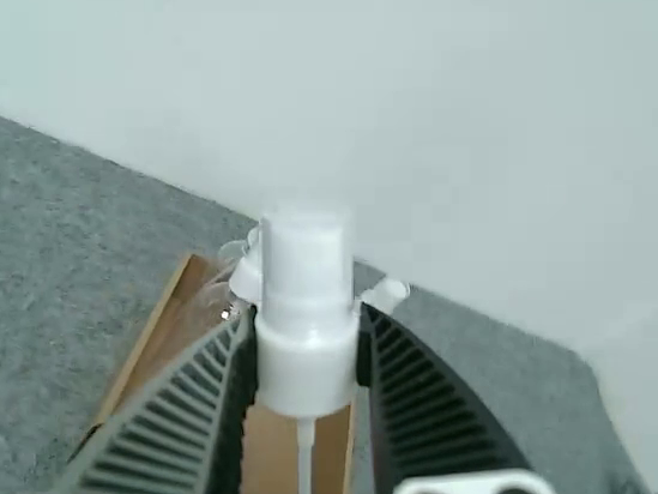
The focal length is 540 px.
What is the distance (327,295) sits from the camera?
0.119 meters

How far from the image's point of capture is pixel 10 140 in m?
0.445

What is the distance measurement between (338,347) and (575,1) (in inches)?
17.59

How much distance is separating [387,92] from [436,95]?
0.045 metres

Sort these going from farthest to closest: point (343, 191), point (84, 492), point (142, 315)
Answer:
point (343, 191) > point (142, 315) > point (84, 492)

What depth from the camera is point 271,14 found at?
0.433 meters

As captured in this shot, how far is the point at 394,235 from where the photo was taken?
613 mm

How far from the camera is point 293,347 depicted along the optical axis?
0.121 metres

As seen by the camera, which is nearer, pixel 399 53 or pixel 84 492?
pixel 84 492

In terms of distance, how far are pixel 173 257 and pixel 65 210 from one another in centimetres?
9.0

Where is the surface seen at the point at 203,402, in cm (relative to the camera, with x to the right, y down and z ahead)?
(-2.3, 2.8, 9.8)

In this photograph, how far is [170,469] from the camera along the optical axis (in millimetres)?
82

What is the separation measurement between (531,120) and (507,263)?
0.192 m

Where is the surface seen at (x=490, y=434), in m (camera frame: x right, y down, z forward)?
(0.026, 0.031, 0.089)

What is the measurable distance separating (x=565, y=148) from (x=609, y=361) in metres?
0.379

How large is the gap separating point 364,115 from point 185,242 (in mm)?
199

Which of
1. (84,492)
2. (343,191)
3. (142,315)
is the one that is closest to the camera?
(84,492)

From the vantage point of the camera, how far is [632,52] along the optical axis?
490mm

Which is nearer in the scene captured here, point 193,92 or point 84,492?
point 84,492

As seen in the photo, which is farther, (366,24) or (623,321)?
(623,321)

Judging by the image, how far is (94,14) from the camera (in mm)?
425

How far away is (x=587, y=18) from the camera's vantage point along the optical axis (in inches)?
18.29

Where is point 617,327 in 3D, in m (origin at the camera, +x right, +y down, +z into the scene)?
(0.393, 0.110, 0.747)
